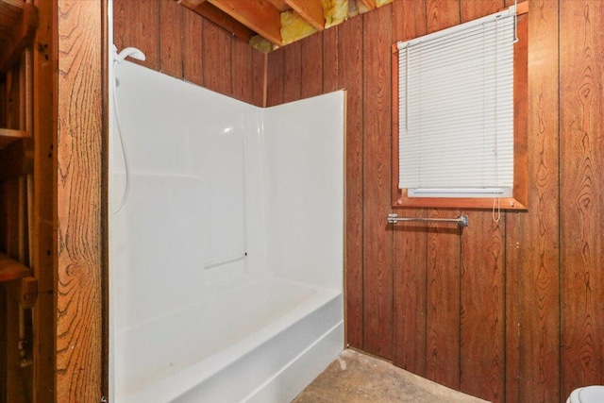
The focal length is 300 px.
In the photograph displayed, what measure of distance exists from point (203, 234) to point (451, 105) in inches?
68.2

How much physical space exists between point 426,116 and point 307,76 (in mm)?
978

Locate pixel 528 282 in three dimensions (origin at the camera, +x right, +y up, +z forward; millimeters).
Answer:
(1149, -411, 1529)

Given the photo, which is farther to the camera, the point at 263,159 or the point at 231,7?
the point at 263,159

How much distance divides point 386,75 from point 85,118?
1.73 metres

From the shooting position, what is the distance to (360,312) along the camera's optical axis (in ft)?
6.87

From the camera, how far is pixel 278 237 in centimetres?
249

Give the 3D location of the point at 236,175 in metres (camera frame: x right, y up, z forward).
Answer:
(-0.50, 0.20, 2.30)

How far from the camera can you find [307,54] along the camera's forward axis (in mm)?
2309

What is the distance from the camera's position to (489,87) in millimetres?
1599

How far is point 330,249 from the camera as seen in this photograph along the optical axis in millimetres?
2199

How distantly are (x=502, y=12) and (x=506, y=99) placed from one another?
0.44m

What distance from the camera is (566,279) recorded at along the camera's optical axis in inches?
56.8

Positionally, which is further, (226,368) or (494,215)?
(494,215)

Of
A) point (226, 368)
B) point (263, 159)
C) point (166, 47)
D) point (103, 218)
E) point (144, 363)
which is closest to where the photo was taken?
point (103, 218)

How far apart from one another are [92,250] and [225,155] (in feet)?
5.09

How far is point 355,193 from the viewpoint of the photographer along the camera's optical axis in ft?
6.87

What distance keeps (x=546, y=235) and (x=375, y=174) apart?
0.95 meters

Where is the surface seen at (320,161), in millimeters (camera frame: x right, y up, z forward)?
(136, 293, 2236)

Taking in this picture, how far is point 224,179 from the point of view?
2.21 meters

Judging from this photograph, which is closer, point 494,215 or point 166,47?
point 494,215

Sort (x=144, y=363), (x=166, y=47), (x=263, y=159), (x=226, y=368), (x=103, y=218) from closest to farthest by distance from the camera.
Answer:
(x=103, y=218) → (x=226, y=368) → (x=144, y=363) → (x=166, y=47) → (x=263, y=159)

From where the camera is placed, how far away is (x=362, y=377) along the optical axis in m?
1.83
